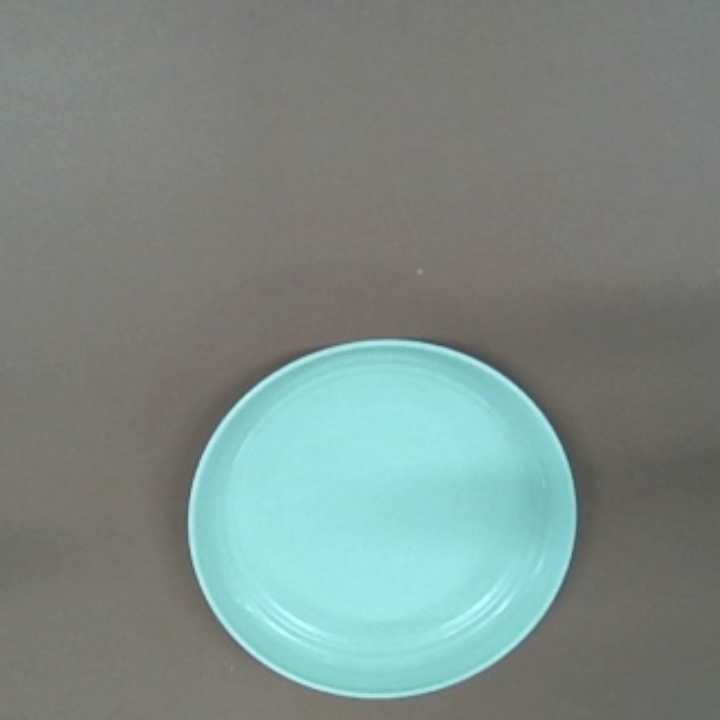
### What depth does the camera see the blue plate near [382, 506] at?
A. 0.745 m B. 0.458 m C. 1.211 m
B. 0.458 m

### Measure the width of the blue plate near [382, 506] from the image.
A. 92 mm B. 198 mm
B. 198 mm

